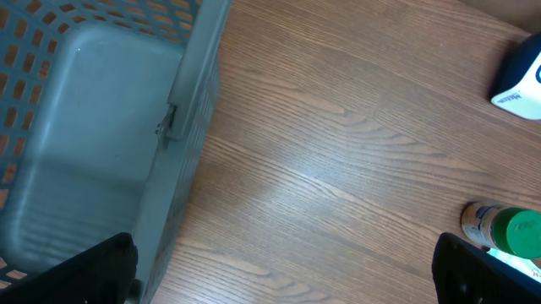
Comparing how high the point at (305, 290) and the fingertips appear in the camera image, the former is lower.
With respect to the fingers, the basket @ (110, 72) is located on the left.
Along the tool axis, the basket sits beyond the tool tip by 34.6cm.
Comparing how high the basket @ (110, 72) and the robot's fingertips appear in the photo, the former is higher.
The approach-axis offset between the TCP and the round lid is 21.5cm.
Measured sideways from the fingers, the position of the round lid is 33.0cm right.
